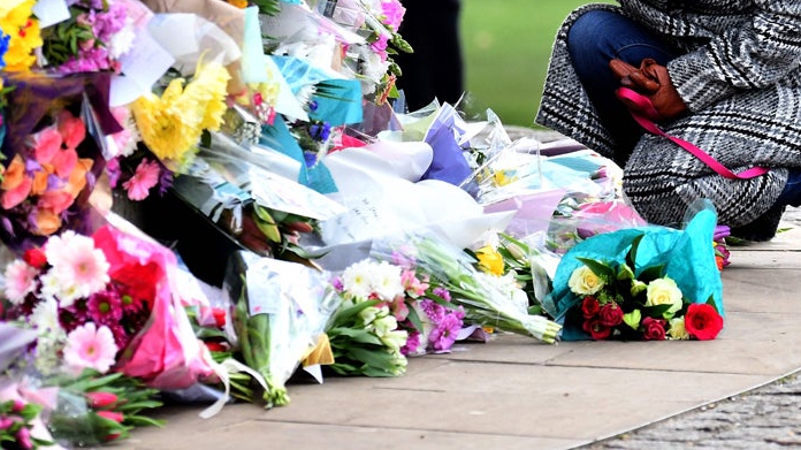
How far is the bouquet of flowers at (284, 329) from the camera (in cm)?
857.8
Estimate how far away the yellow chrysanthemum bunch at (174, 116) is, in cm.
845.3
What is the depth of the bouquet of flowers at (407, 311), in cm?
901.6
